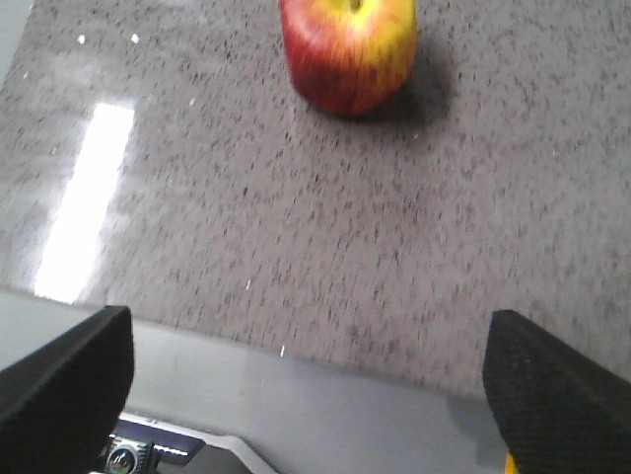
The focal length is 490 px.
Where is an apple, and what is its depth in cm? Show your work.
Position in the image: (349, 48)
Endpoints: (287, 58), (413, 58)
Size in the image = 413 - 287 = 126 px
Real size ≈ 6.0 cm
Depth = focal length * real size / size in the image = 490 * 6.0 / 126 = 23.3 cm
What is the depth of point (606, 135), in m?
0.277
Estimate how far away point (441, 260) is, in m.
0.256
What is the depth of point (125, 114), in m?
0.272
